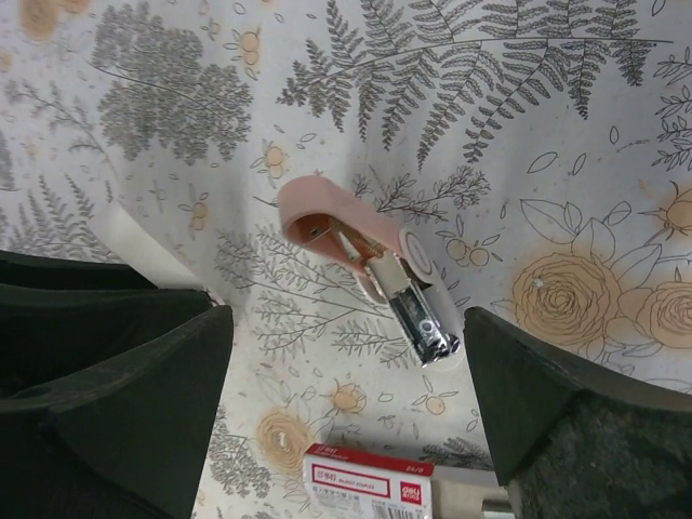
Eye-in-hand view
direct distance point (494, 382)–point (557, 53) (inches)	5.1
distance camera to point (201, 116) (inches)	9.3
point (557, 53) z-depth (inches)	6.4
estimated depth of point (494, 382) (inches)	4.6
point (142, 87) z distance from camera (inches)	9.9
camera-to-point (262, 93) distance (inches)	8.6
point (384, 190) distance from viewpoint (inches)	7.8
